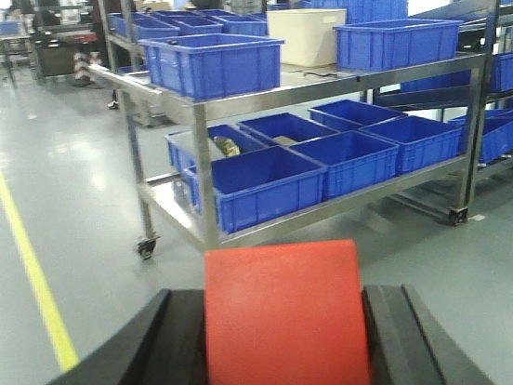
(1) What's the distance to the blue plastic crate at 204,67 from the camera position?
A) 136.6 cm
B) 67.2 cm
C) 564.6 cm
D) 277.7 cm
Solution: A)
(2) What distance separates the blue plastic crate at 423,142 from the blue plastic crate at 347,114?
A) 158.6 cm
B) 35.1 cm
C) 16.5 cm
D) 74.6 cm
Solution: D)
